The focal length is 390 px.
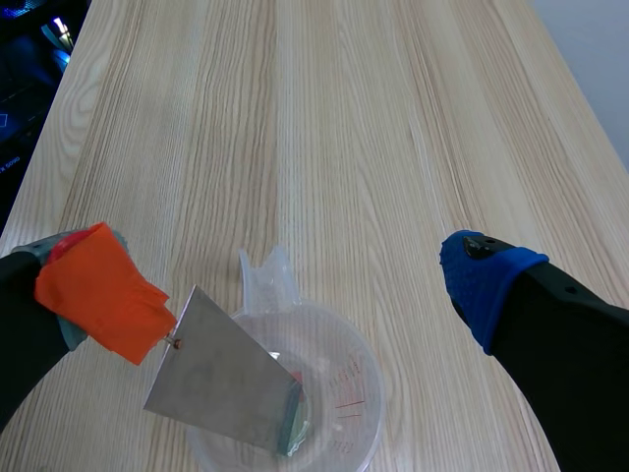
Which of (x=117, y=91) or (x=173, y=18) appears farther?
(x=173, y=18)

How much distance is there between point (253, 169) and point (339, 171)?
80mm

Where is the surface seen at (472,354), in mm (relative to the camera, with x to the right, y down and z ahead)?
(118, 93, 296)

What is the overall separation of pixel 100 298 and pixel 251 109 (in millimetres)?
331

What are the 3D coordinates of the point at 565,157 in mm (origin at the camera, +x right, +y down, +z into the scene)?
(274, -86, 425)

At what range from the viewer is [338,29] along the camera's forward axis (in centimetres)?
47.2

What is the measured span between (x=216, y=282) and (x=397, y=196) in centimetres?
18.0

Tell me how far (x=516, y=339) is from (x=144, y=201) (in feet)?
0.984

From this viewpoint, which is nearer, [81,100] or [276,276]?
[276,276]

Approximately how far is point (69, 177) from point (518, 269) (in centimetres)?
34.4

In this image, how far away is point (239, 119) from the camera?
1.227 ft

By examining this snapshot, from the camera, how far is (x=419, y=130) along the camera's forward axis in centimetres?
40.7

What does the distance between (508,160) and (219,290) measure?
0.324 metres

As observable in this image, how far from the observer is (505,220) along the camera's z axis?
36.6 cm

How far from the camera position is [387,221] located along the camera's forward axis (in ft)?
1.128

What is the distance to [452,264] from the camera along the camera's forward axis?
108mm

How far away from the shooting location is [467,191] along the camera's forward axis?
1.237ft

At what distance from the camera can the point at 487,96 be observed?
0.455 metres

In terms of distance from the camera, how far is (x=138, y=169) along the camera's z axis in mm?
328

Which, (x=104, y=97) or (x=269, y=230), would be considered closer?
(x=269, y=230)

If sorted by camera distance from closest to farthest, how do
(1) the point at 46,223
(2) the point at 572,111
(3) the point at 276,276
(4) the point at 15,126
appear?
1. (3) the point at 276,276
2. (1) the point at 46,223
3. (2) the point at 572,111
4. (4) the point at 15,126

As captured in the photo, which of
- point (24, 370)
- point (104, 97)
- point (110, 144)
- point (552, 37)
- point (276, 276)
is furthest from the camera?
point (552, 37)

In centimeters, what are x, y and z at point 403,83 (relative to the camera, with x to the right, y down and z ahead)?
(9.6, -17.4, 44.1)
